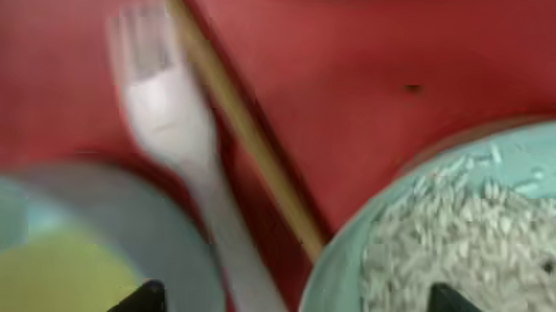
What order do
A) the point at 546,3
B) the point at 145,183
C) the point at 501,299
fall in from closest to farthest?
the point at 546,3, the point at 501,299, the point at 145,183

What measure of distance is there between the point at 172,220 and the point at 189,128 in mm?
31

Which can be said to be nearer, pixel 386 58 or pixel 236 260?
pixel 386 58

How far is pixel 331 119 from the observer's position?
0.460 feet

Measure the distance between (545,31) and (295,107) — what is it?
7.2 centimetres

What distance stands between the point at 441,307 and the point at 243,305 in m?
0.10

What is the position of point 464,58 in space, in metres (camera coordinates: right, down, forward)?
(0.052, -0.027, 0.124)

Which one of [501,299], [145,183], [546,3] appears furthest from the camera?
[145,183]

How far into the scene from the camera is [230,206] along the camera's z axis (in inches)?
6.10

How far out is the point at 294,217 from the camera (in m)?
0.15

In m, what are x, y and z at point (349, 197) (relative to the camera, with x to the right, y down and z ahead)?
(0.023, 0.013, 0.147)

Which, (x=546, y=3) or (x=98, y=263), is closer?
(x=546, y=3)

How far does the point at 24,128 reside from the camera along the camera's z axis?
0.566 ft

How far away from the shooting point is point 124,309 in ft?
0.26

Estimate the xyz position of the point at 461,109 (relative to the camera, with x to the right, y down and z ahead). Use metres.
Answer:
(0.053, -0.013, 0.129)

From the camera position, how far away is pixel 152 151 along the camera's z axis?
15.2 centimetres

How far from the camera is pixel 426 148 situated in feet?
0.44

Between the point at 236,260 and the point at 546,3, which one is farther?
the point at 236,260

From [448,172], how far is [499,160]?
14mm

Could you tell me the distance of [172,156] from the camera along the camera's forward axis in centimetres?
15.0

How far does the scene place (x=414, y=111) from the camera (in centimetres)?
13.3

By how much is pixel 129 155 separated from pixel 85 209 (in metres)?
0.04
